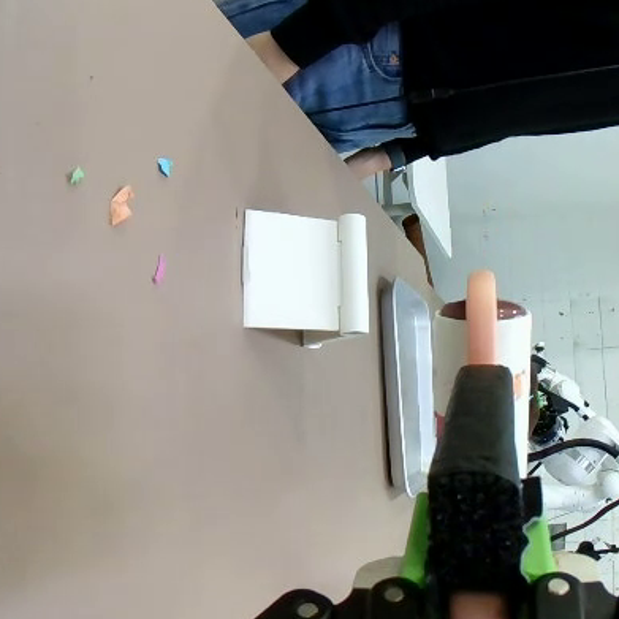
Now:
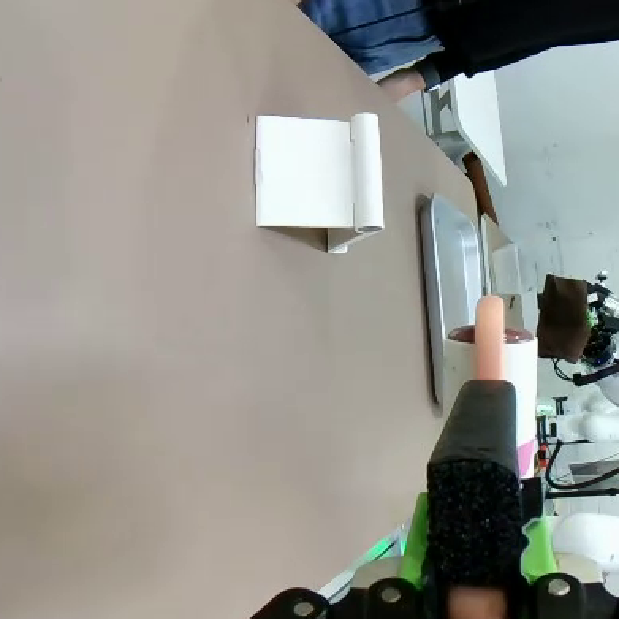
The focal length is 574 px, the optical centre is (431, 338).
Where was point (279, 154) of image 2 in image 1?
[267, 252]
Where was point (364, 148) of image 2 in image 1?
[352, 250]
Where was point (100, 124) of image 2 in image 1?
[101, 225]
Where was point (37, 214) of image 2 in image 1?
[39, 330]
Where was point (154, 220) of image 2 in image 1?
[151, 329]
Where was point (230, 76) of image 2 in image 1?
[222, 168]
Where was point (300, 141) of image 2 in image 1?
[287, 239]
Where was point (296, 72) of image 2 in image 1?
[281, 159]
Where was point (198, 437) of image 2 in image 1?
[191, 550]
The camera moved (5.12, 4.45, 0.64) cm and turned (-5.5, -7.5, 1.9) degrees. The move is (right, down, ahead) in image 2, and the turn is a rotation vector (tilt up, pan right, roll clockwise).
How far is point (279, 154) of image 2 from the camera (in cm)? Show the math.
Match in image 1: (267, 252)
Lens distortion: too large to triangulate
Estimated depth ≈ 47.3 cm
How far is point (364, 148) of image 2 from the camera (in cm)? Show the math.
Match in image 1: (352, 250)
Lens distortion: too large to triangulate
Estimated depth ≈ 49.2 cm
